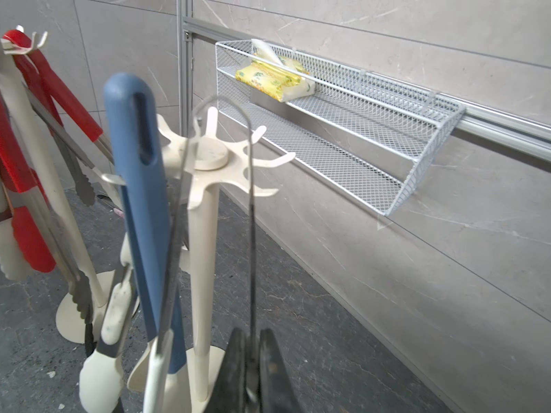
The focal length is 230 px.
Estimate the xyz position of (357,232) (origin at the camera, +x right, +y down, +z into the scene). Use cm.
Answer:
(17.2, 5.1, 51.1)

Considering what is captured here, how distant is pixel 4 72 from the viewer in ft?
0.66

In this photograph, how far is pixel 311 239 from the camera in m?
0.61

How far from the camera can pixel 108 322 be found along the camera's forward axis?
155mm

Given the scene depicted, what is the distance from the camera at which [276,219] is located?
2.222 ft

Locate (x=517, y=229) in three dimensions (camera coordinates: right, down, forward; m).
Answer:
(0.324, 0.029, 0.341)

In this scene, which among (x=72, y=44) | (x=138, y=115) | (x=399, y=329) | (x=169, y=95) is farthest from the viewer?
(x=169, y=95)

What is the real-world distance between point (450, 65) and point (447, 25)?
0.05 metres

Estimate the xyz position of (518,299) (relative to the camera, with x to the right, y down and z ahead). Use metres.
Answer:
(0.346, 0.125, 0.363)

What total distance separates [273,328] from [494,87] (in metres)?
0.49

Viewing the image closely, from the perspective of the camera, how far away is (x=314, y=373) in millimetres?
433

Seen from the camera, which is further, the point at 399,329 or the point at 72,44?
the point at 72,44

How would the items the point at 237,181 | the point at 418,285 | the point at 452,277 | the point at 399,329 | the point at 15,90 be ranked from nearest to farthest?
1. the point at 237,181
2. the point at 15,90
3. the point at 452,277
4. the point at 418,285
5. the point at 399,329

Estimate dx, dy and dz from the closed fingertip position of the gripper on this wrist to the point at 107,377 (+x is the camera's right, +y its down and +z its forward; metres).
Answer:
(-0.125, 0.075, 0.076)

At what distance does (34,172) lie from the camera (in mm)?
254

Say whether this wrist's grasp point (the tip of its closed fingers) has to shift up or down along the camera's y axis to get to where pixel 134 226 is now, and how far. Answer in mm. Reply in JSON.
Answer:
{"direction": "up", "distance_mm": 41}

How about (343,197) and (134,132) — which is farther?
(343,197)

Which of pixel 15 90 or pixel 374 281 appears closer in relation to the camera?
pixel 15 90

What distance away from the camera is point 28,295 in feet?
1.32

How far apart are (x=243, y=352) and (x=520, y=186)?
16.43 inches

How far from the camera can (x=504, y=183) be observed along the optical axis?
13.22 inches

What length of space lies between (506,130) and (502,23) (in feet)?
0.38

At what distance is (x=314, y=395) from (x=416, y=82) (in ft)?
1.65

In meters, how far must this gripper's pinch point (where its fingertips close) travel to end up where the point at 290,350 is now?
0.42

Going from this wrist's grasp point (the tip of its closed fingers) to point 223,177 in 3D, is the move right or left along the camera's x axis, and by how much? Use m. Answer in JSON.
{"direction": "left", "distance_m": 0.022}

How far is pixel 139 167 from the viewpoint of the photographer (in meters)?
0.10

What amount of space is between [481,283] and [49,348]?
2.311ft
